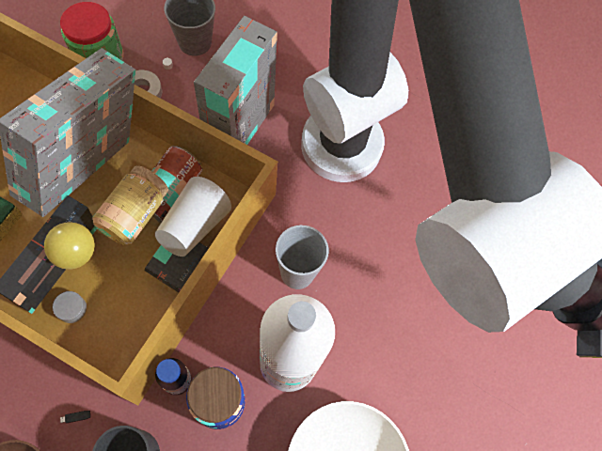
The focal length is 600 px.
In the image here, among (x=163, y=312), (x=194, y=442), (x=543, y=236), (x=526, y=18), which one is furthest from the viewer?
(x=526, y=18)

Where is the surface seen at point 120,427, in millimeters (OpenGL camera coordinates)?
(-236, -265, -783)

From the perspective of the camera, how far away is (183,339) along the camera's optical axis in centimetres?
92.0

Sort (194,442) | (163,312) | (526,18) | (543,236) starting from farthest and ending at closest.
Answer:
1. (526,18)
2. (163,312)
3. (194,442)
4. (543,236)

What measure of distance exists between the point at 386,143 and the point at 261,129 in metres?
0.226

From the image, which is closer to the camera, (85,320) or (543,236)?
(543,236)

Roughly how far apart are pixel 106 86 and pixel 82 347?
38.8 centimetres

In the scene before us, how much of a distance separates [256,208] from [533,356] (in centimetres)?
49.7

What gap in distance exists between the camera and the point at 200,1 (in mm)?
1077

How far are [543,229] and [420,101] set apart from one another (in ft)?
2.304

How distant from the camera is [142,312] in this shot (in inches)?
36.55

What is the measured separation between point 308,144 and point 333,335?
0.420m

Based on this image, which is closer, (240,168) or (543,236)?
(543,236)

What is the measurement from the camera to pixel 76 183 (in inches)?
35.65

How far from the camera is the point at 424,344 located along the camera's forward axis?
942 millimetres

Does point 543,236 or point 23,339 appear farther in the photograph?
point 23,339

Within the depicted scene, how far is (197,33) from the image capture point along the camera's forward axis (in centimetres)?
104.6

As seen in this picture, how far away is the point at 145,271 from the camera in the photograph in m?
0.932

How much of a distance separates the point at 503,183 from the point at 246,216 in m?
0.505

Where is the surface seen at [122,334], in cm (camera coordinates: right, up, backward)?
(-27.2, -16.7, -91.4)

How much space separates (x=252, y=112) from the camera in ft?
3.240

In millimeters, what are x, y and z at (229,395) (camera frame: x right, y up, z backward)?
(-95, -224, -788)

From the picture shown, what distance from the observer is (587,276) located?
19.98 inches
